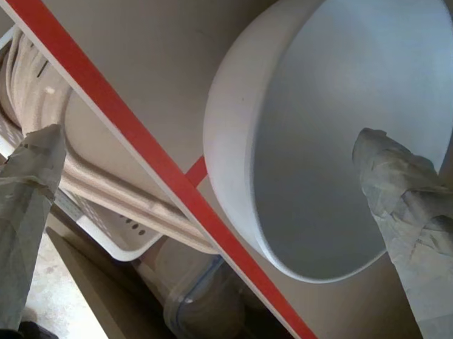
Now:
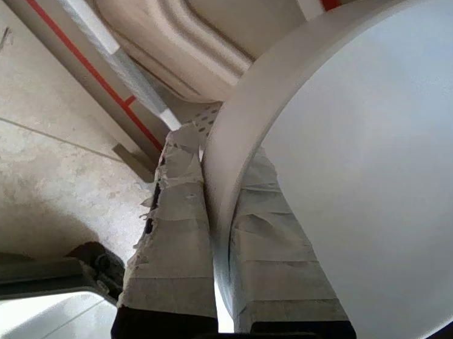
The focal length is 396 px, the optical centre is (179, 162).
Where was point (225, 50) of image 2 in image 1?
[118, 191]
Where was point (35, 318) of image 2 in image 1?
out of view
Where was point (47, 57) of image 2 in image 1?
out of view
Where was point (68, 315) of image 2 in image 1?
out of view
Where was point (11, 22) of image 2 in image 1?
out of view
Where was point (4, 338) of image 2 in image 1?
out of view
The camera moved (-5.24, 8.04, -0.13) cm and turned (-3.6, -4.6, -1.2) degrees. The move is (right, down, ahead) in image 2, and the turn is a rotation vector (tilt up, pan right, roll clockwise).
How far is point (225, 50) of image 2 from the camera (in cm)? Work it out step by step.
Same point in image 1: (118, 191)
Lens distortion: small
With the camera's turn undone = (118, 191) rotated by (3.6, 4.6, 1.2) degrees = (150, 165)
Disparity in y = 165 - 50 = 115 px
Pixels from centre = 165 - 162 = 3 px
Depth = (focal length * move down - pixels from centre * move ahead) / disparity = (396 * 8.04 - 3 * (-0.13)) / 115 = (3183.84 - (-0.39)) / 115 = 3184.23 / 115 = 27.7 cm
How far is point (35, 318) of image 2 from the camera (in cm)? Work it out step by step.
Same point in image 1: out of view, so can't triangulate
Depth: about 44.8 cm
